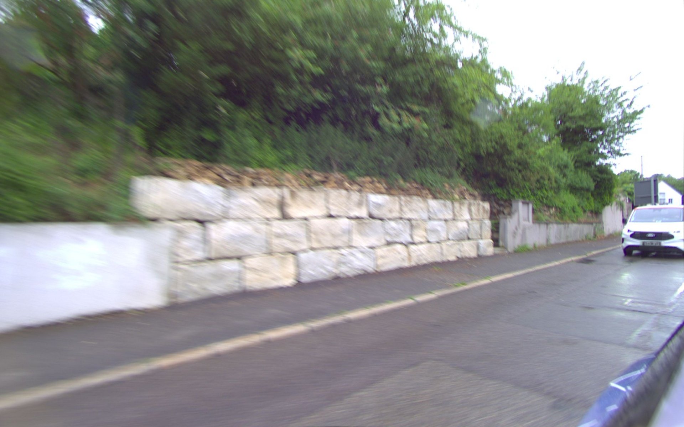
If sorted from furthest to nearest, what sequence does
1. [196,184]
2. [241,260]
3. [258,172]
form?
[258,172], [241,260], [196,184]

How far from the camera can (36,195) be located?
4916 millimetres

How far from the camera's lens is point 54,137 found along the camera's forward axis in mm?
6019

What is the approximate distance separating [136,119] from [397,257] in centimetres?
690

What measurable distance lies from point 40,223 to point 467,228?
1125 cm

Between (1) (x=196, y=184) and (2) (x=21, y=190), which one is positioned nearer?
(2) (x=21, y=190)

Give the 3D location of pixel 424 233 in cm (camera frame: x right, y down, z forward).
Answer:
(263, 71, 1073)

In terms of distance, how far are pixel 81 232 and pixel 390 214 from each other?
23.5ft

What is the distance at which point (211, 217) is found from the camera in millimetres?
6530

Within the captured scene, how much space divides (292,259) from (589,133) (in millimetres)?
24172

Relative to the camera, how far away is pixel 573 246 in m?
16.4

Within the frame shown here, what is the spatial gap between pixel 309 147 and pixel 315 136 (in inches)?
12.6

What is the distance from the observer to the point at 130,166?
6.48 m

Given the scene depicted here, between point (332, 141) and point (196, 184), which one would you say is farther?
point (332, 141)

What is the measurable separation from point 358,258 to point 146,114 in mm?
5448

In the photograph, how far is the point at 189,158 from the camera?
7599 mm

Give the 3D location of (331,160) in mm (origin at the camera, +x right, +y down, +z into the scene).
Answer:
(-178, -1290, 9740)

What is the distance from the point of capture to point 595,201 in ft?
74.9

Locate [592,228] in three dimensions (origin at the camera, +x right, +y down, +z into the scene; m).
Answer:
(15.57, 1.11, 21.63)

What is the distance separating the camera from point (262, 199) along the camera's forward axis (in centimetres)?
730

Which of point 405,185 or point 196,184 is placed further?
point 405,185

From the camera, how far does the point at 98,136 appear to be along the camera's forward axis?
741cm

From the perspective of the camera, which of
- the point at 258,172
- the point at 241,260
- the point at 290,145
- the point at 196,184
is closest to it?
the point at 196,184
